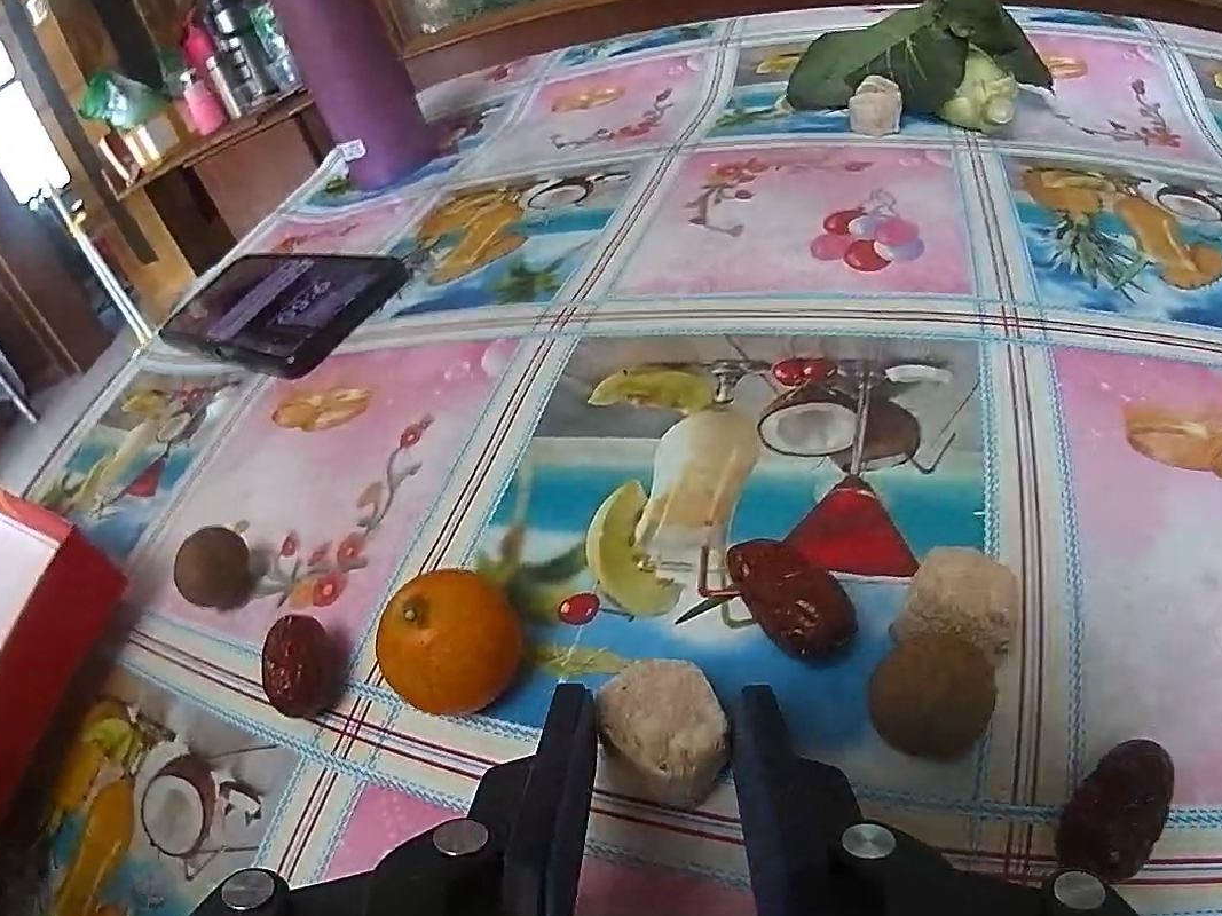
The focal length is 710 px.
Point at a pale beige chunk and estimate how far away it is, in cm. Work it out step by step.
Location: (668, 734)
Endpoints: (629, 663), (706, 796)
Apparent span = √((706 − 629)² + (796 − 663)²) = 154 px
Actual span ≈ 2.8 cm
Depth = focal length × actual span ÷ apparent span = 710 × 2.8 ÷ 154 = 12.9 cm
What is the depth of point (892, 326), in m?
0.19
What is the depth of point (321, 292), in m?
0.29
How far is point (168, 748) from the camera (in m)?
0.16
